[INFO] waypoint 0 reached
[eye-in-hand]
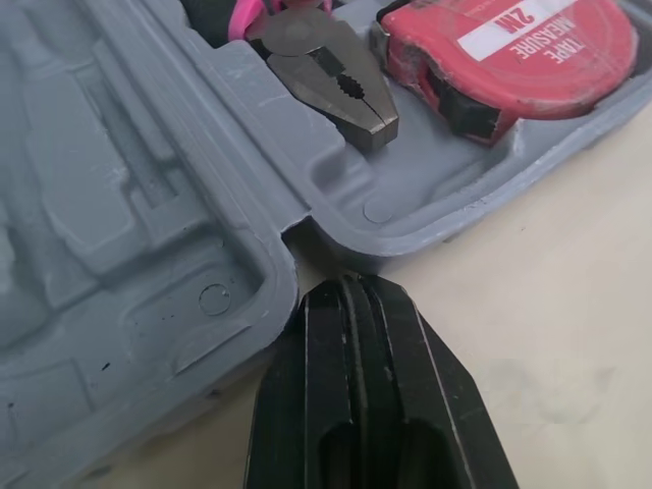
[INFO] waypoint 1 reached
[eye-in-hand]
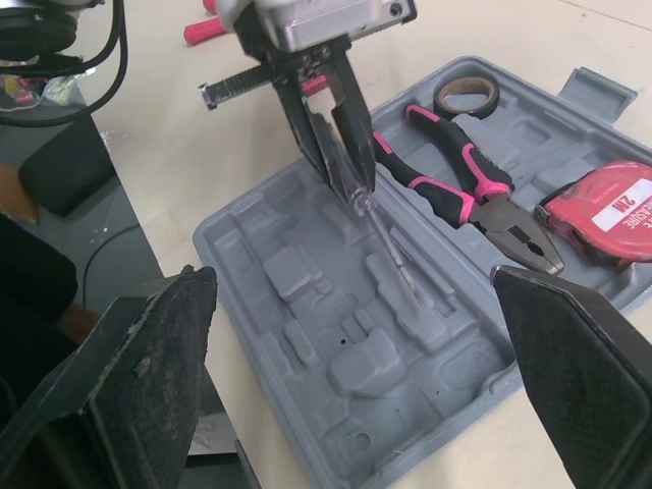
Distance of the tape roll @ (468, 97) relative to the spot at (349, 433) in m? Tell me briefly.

0.245 metres or so.

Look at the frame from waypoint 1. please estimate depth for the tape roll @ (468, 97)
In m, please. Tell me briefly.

Around 0.296 metres.

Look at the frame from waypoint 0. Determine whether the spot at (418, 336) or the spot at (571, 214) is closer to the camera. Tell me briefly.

That's the spot at (418, 336).

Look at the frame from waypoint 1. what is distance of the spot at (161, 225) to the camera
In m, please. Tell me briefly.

Roughly 0.323 metres from the viewpoint.

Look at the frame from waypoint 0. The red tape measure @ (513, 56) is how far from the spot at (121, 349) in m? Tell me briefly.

0.125 metres or so.

